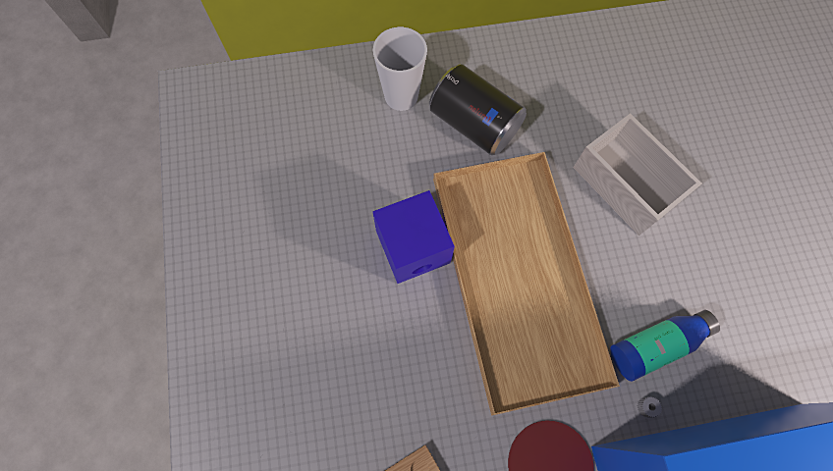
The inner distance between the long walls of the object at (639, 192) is 2.7 in.
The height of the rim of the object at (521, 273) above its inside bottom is 0.8 in.
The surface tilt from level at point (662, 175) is 90 deg.
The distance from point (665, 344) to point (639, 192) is 8.2 in.
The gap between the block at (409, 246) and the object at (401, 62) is 5.8 in.
